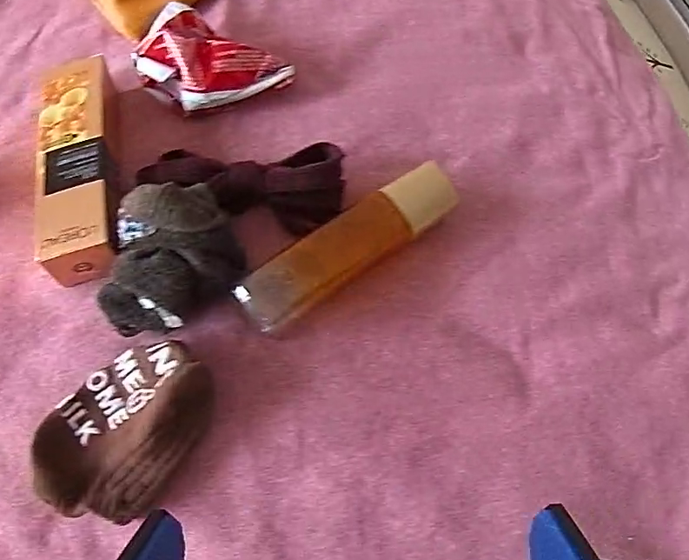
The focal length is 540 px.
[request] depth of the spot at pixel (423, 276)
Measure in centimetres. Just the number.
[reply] 27.3
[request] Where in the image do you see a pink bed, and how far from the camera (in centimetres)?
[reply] (442, 231), 28.4 cm
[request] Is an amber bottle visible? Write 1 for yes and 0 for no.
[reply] 1
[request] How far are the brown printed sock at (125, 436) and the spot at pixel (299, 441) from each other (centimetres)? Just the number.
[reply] 7.7
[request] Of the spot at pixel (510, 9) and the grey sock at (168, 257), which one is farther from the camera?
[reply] spot at pixel (510, 9)
